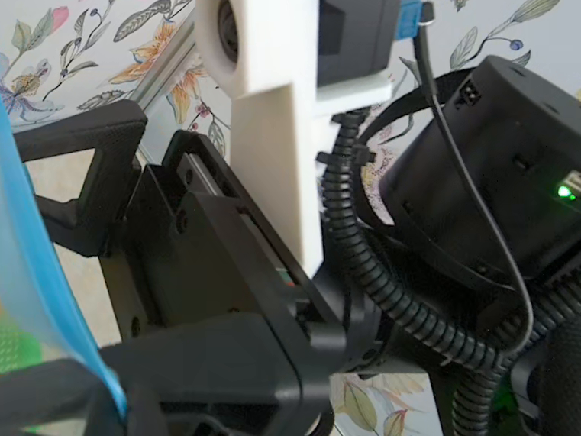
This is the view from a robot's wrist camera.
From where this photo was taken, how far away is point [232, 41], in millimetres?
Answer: 126
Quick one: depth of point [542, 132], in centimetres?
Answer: 17.0
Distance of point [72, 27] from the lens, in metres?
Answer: 0.589
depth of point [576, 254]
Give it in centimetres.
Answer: 18.3
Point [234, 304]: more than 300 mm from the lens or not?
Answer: Nope
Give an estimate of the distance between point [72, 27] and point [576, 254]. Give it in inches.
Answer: 23.0
